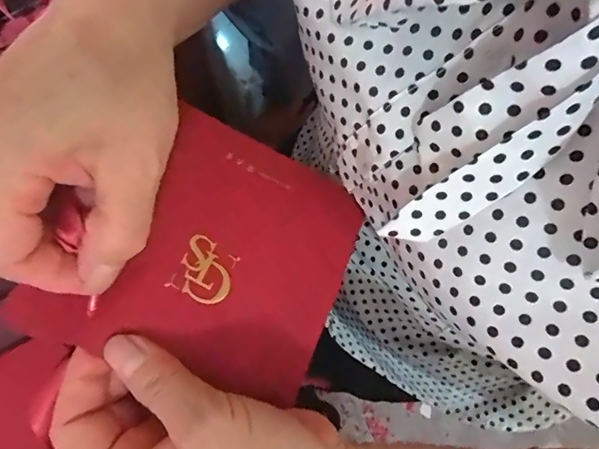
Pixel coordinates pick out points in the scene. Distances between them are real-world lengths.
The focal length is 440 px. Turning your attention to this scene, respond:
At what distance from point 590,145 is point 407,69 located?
0.071 m

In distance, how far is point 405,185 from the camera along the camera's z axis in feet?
0.600

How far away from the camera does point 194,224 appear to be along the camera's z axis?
0.213m

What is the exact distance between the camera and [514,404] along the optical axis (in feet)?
1.112

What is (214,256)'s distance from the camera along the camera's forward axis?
0.209 m

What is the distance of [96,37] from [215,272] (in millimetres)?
107

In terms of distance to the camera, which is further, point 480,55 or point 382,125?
point 382,125

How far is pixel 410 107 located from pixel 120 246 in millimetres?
123

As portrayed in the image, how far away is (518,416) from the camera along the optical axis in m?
0.339

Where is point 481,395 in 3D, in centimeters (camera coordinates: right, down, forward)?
(14.7, 13.8, 35.8)

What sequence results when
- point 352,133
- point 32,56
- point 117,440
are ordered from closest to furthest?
1. point 32,56
2. point 117,440
3. point 352,133

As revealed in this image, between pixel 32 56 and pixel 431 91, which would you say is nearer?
pixel 32 56

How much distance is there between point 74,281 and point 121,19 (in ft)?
0.318

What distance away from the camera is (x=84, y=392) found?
6.62 inches

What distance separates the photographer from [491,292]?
162mm

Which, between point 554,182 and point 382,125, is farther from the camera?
point 382,125

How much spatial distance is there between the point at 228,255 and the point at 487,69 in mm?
135

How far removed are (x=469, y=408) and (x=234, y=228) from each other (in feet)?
0.894

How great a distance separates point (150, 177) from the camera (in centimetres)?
16.2

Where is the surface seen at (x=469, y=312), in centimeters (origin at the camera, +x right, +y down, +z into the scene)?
(6.5, 3.3, 16.9)

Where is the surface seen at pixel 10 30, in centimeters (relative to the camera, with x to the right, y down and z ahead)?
(-19.8, -13.3, 30.4)

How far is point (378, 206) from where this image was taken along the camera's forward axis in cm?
21.0

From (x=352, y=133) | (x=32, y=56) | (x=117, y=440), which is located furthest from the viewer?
(x=352, y=133)
